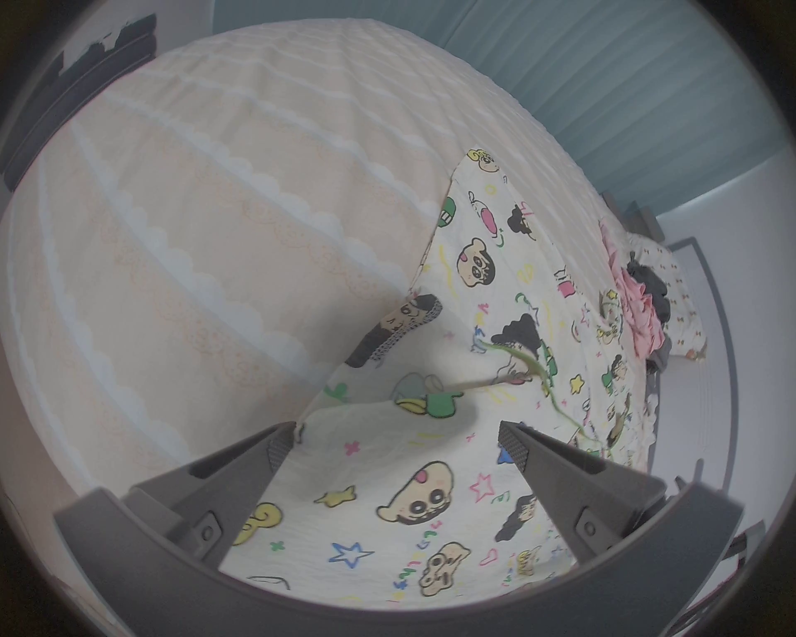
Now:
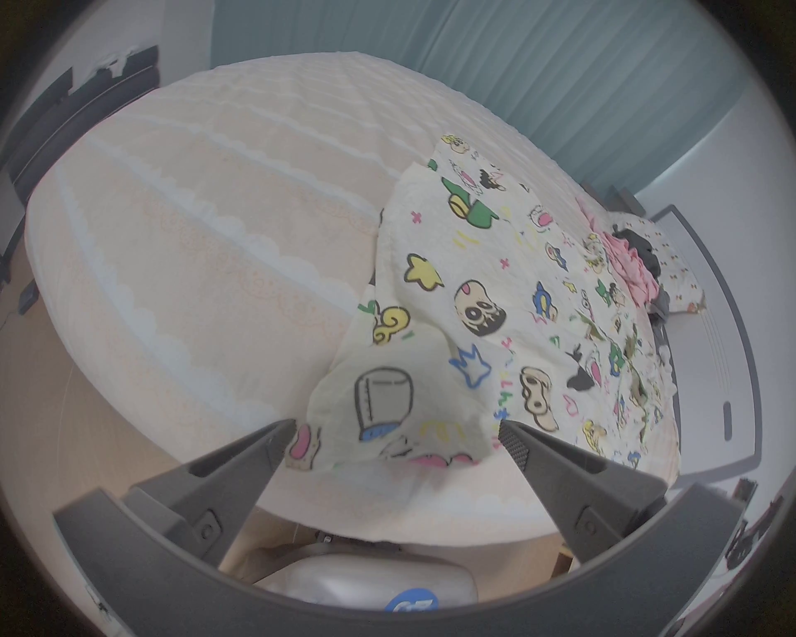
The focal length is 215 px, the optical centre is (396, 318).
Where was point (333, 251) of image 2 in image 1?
hidden
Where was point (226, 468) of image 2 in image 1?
on the gripper
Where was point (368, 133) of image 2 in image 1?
[335, 156]
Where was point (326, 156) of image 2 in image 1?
[250, 227]
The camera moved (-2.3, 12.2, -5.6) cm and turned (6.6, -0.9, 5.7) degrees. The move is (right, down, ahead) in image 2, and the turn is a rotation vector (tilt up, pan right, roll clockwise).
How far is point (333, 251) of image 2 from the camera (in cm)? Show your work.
Match in image 1: hidden, so can't triangulate
Estimated depth ~ 13.1 cm
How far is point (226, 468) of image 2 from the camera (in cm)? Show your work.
Match in image 1: it moves with the camera, so can't triangulate
Estimated depth ~ 4.2 cm
